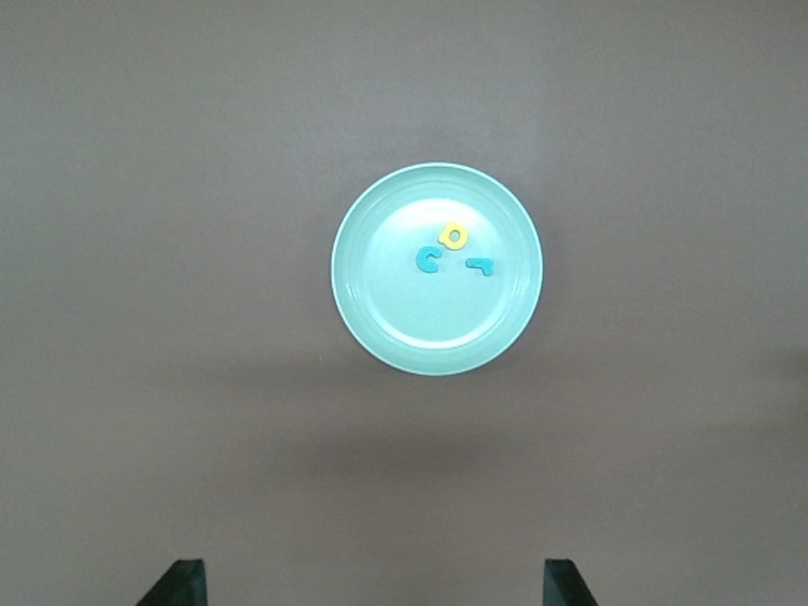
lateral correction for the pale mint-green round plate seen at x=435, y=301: right
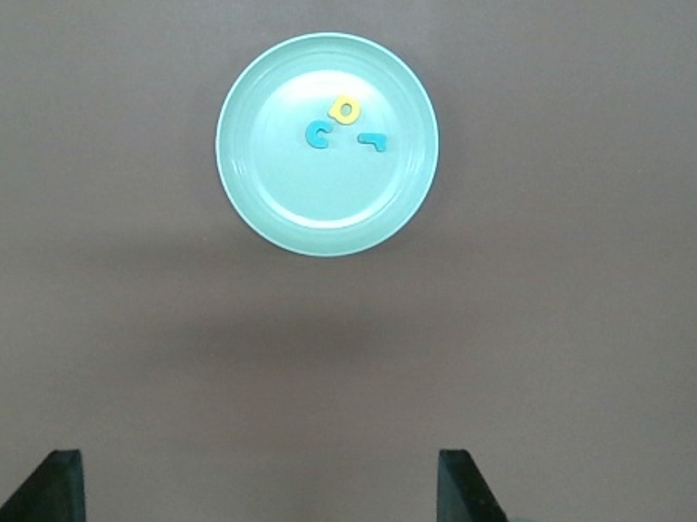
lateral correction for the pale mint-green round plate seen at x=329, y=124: right
